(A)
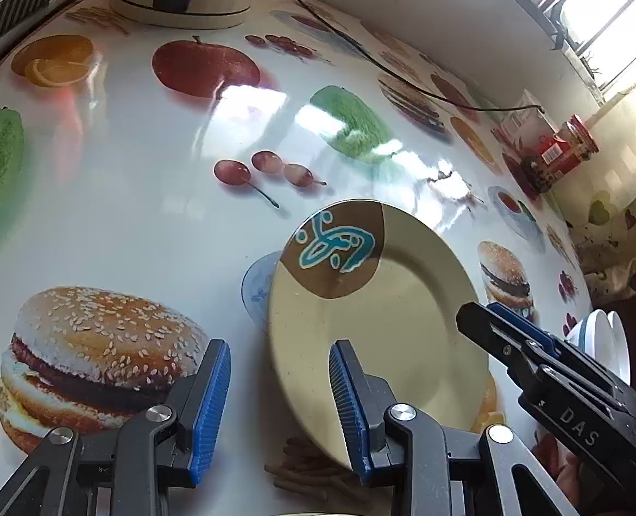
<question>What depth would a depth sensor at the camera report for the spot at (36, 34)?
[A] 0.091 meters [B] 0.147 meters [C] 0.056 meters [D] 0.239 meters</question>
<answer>B</answer>
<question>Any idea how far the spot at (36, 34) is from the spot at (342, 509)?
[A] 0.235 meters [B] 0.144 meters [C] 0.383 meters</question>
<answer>C</answer>
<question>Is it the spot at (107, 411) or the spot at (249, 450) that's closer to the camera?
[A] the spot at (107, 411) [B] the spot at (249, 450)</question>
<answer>A</answer>
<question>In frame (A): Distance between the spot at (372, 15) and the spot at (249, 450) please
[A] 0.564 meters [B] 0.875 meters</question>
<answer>A</answer>
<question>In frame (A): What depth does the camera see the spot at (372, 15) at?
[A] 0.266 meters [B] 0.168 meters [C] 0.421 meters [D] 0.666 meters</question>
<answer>C</answer>
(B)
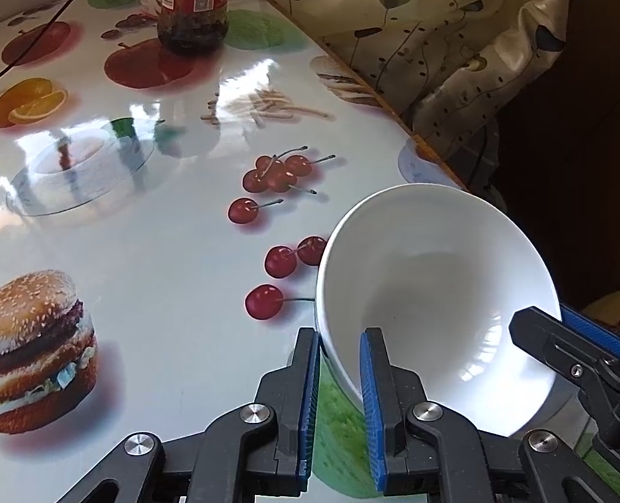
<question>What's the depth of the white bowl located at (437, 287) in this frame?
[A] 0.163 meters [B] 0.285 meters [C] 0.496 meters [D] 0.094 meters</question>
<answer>A</answer>
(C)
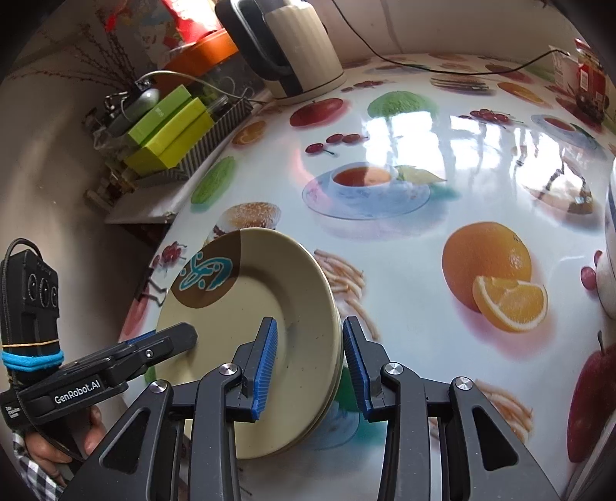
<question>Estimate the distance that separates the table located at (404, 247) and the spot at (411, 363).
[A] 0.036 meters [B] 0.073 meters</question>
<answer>B</answer>
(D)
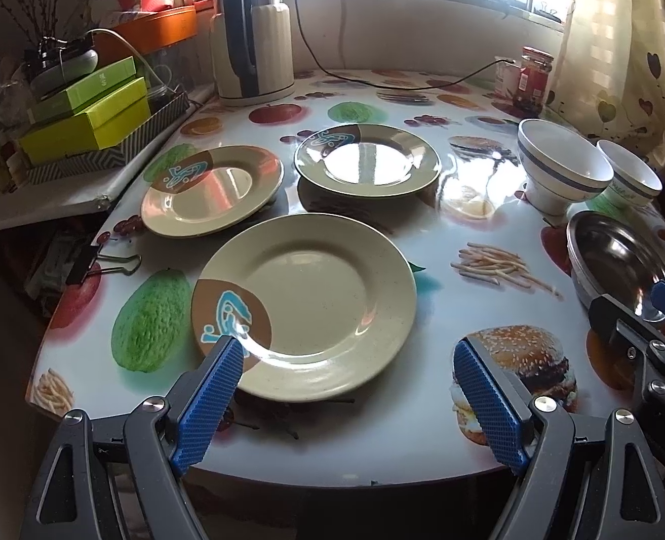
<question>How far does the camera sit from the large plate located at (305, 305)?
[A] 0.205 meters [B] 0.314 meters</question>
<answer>A</answer>
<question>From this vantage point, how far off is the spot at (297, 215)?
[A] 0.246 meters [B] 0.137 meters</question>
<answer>A</answer>
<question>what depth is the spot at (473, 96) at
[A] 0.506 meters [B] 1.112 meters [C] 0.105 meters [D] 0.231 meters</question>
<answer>A</answer>
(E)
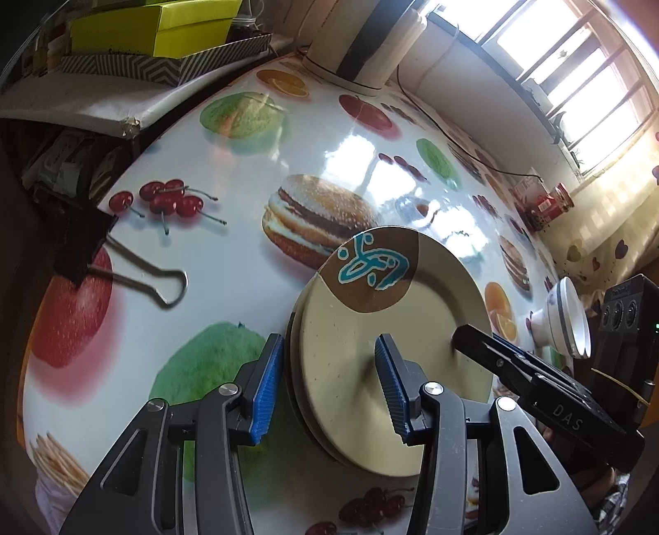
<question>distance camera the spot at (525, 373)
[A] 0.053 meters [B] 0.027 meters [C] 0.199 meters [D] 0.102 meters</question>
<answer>D</answer>
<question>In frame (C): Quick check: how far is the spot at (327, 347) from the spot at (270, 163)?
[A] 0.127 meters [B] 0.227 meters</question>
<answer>B</answer>
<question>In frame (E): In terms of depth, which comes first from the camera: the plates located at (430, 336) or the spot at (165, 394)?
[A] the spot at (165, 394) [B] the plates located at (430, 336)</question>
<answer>A</answer>
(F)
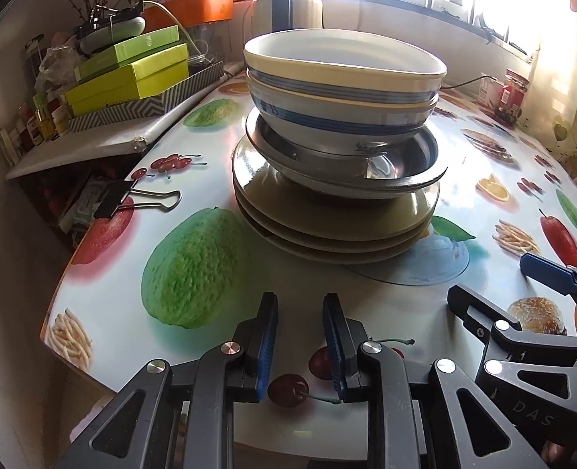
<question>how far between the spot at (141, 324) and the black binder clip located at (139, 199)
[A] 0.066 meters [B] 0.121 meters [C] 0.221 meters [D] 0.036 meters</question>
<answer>B</answer>
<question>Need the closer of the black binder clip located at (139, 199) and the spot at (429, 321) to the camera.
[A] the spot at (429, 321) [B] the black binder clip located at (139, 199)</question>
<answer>A</answer>
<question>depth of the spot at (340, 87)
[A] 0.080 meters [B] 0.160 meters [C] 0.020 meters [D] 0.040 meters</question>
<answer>A</answer>
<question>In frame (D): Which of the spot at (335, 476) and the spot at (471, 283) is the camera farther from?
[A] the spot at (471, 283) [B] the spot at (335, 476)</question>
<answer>A</answer>
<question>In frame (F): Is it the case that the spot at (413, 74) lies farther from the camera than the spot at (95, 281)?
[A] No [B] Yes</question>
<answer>A</answer>
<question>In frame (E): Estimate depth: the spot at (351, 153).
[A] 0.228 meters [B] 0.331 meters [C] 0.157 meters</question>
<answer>A</answer>
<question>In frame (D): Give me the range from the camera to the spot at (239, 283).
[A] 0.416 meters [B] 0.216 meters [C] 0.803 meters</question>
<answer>B</answer>
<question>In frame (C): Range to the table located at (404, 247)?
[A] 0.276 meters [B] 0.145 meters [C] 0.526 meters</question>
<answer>B</answer>
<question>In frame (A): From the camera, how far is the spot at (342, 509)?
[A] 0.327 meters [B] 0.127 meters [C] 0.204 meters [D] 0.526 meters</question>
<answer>B</answer>
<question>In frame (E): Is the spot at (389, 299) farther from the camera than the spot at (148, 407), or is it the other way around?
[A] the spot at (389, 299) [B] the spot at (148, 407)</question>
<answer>A</answer>
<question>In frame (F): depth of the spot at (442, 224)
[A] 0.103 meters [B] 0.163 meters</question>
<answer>B</answer>
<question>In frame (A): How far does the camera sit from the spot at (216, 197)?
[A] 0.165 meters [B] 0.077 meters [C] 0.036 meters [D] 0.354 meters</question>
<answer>A</answer>
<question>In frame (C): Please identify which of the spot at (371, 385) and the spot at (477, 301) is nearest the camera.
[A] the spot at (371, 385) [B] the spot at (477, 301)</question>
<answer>A</answer>
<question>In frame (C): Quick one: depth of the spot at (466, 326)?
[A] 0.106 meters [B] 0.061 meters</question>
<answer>A</answer>
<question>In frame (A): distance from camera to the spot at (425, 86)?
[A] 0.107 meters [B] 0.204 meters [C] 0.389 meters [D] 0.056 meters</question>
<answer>C</answer>
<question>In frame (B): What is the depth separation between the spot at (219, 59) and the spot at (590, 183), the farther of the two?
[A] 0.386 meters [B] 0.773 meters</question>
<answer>A</answer>
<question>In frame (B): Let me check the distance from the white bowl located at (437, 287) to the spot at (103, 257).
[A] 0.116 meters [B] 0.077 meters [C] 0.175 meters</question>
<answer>C</answer>
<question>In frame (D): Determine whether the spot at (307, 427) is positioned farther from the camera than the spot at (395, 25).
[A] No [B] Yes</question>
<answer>A</answer>
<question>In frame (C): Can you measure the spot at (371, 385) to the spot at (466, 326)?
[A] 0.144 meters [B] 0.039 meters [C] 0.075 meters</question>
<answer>C</answer>
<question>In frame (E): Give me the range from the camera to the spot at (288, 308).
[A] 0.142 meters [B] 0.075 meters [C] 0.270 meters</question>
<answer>A</answer>
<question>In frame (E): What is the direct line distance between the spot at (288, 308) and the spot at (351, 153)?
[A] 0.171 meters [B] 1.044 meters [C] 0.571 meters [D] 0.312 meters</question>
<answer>A</answer>
